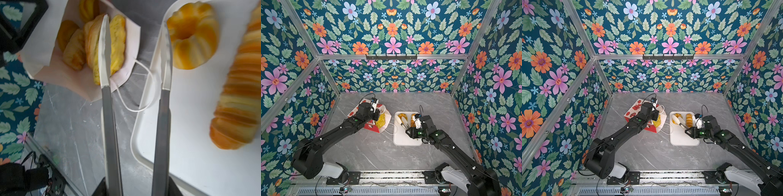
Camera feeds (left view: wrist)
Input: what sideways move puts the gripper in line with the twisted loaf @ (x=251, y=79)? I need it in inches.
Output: 5.5 inches to the right
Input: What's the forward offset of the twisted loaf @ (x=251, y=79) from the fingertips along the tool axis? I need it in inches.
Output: 3.6 inches
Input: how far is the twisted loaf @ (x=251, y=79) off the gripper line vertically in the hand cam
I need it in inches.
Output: 2.0 inches up
